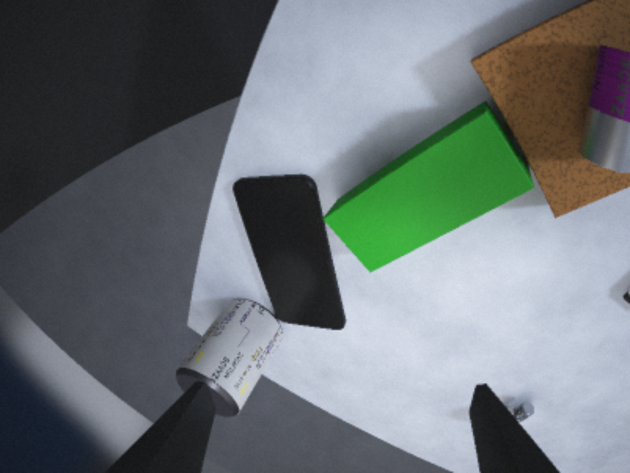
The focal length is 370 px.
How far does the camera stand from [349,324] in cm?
35.3

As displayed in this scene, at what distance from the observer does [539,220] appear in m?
0.222

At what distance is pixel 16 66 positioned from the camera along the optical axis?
34.6 cm

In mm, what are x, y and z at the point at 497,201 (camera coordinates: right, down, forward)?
(106, -22, 198)

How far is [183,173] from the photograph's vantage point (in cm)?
134.8

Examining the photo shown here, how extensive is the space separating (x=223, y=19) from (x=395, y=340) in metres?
0.743

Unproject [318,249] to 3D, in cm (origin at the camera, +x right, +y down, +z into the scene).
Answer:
(0.3, 1.0, 30.6)

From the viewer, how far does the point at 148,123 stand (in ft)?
2.351

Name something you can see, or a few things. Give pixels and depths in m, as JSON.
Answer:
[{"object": "phone", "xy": [291, 249], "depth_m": 0.318}, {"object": "can", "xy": [233, 354], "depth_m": 0.334}, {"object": "box", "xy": [431, 189], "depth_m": 0.212}, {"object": "battery", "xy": [618, 109], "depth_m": 0.125}]

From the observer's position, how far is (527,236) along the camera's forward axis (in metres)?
0.232

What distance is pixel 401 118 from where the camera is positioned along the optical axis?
0.229m

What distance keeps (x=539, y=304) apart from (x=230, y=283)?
0.304m

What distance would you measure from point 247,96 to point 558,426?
0.462 meters

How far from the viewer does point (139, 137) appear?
0.715 m
